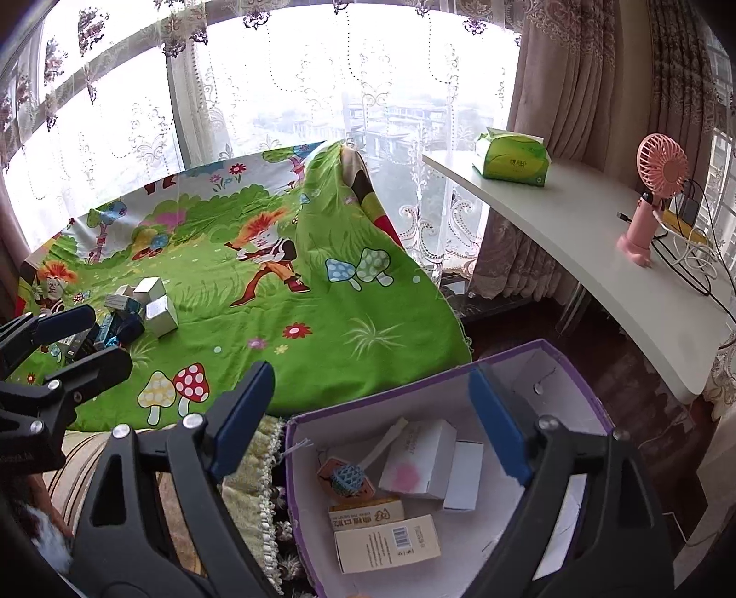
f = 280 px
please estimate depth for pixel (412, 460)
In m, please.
0.25 m.
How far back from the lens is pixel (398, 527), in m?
0.20 m.
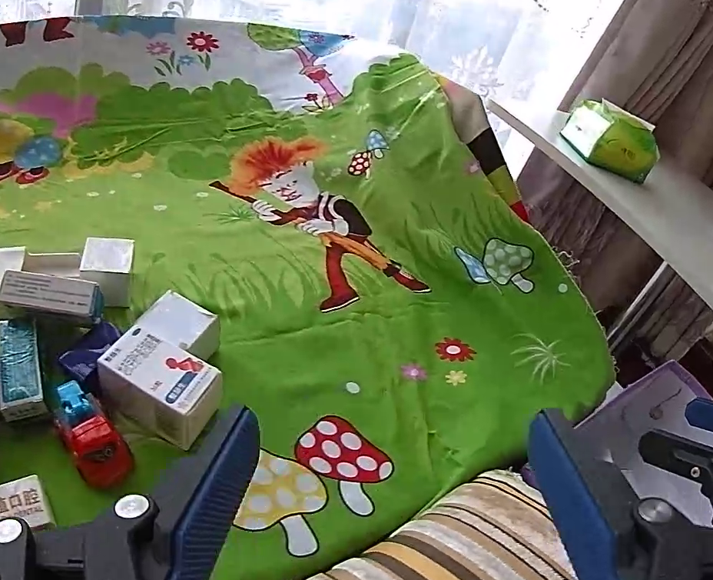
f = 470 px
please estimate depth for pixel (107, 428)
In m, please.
0.23 m.
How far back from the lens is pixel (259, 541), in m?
0.24 m.
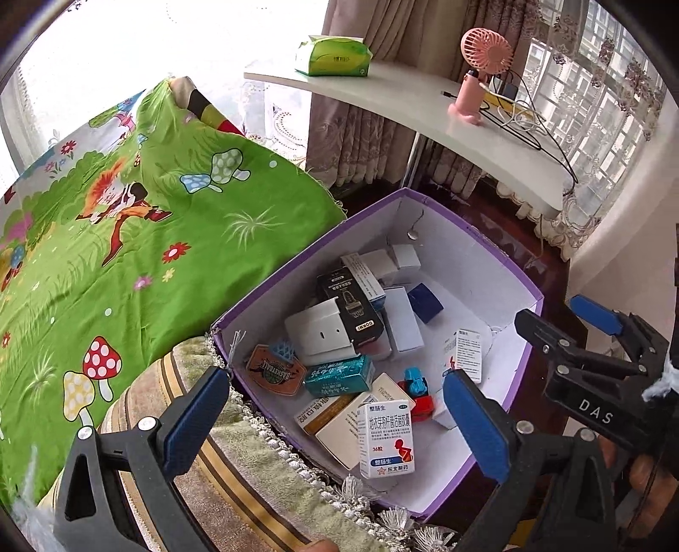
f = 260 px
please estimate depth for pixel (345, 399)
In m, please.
0.26 m.
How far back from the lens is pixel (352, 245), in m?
0.32 m.
